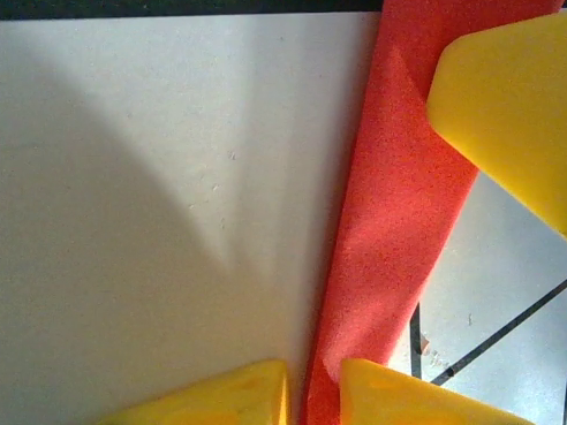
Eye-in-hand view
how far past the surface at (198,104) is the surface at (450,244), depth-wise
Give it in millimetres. 47
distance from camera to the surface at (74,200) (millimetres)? 64
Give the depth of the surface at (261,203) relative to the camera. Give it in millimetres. 82
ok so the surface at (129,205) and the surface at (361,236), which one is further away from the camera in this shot surface at (361,236)
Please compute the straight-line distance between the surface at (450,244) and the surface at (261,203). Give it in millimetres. 61
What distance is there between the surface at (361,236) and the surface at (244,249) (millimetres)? 25
